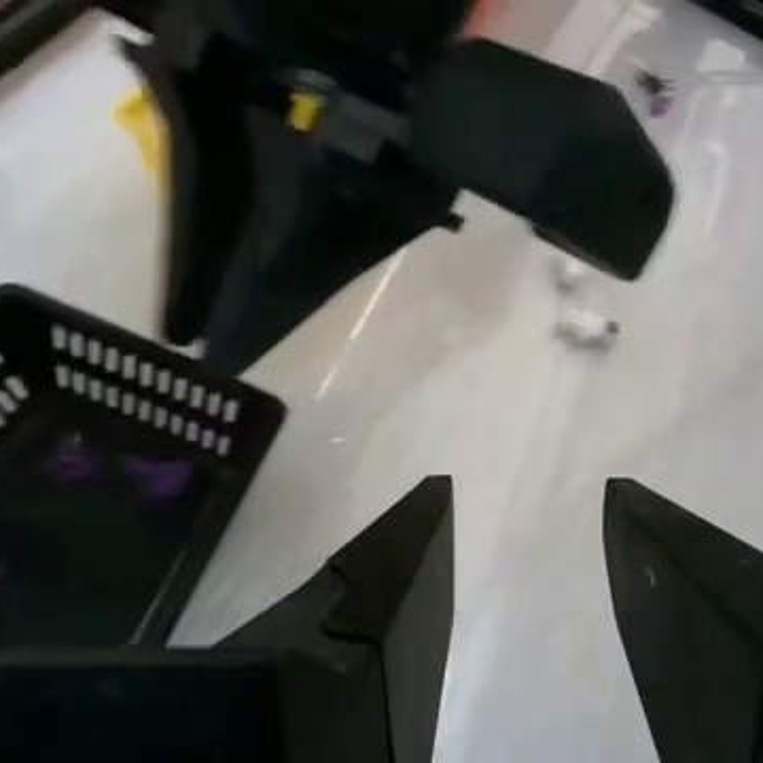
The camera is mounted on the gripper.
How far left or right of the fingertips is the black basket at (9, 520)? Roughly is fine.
left: 0.18 meters
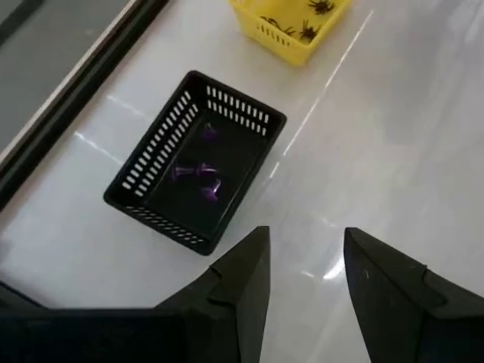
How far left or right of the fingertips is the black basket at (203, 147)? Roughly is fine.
left: 0.09 meters
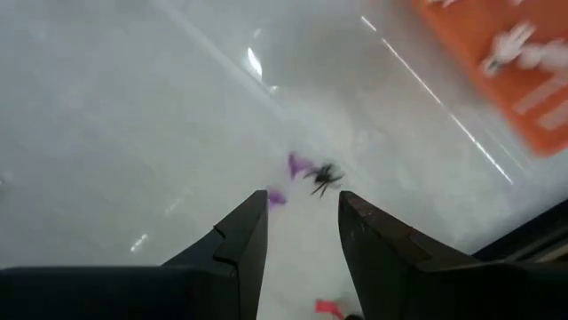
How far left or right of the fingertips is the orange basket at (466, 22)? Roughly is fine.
right: 0.12 meters
